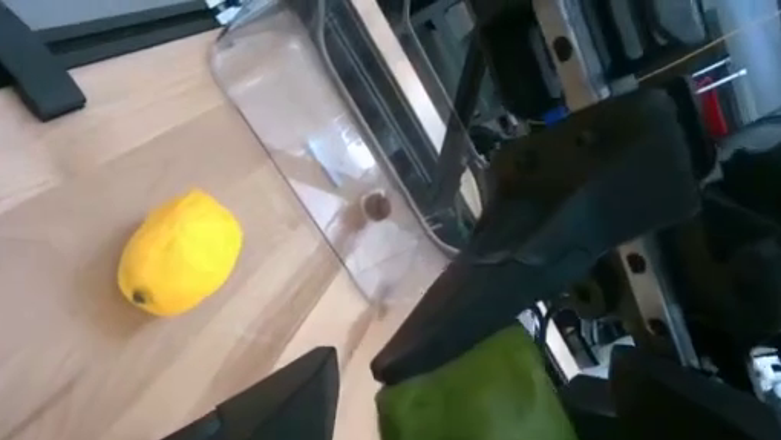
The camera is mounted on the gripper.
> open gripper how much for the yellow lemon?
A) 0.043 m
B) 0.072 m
A
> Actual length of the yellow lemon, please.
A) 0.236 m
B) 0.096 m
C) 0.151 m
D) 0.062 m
D
